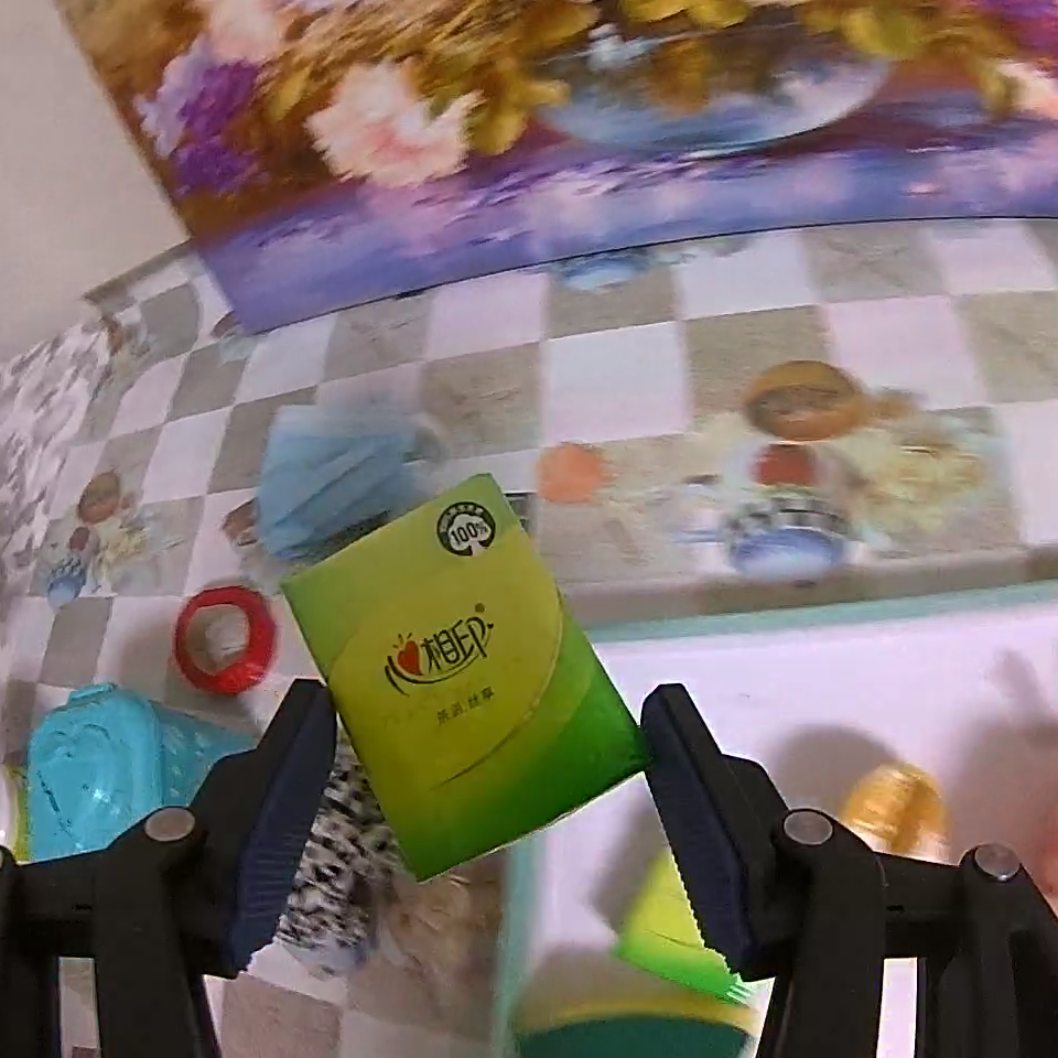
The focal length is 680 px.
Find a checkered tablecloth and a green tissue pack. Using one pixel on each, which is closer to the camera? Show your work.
Checkered tablecloth: at (853, 313), depth ~ 26.2 cm
Green tissue pack: at (468, 677), depth ~ 11.0 cm
Comparison: 11.0 < 26.2
Closer: green tissue pack
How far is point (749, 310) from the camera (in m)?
0.284
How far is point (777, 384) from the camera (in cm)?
26.4
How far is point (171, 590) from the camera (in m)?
0.353
